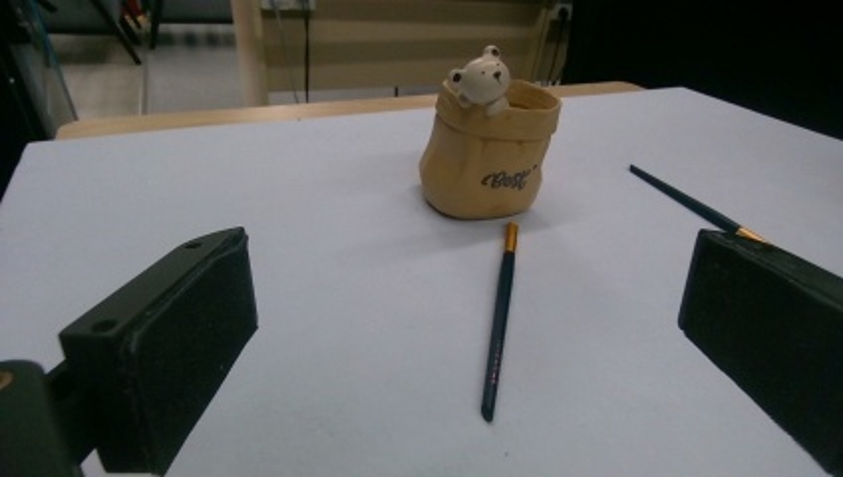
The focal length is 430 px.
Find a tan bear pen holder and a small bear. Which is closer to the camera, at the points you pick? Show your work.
Tan bear pen holder: pixel (484, 154), depth ~ 26.1 cm
Small bear: pixel (482, 80), depth ~ 23.2 cm
Comparison: 23.2 < 26.1
Closer: small bear
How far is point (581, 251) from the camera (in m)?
0.275
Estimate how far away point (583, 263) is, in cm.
26.4
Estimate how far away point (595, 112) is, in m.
0.517
